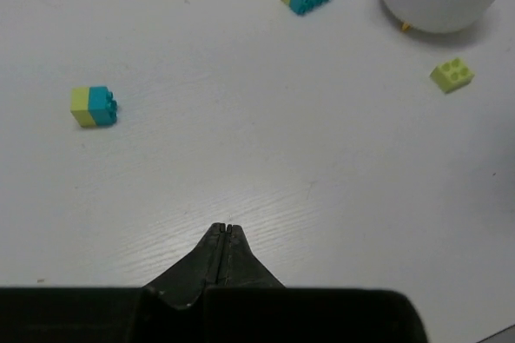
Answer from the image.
If this image had been mistakenly mirrored left-to-right, on which side of the green brick at (451, 75) would the pale yellow-green brick at (81, 94) appear, right or left?
A. right
B. left
Answer: A.
A person stands opposite the camera, facing it. Is 'reach right from the green brick at (451, 75)' the right advice for getting the pale yellow-green brick at (81, 94)?
A. yes
B. no
Answer: A.
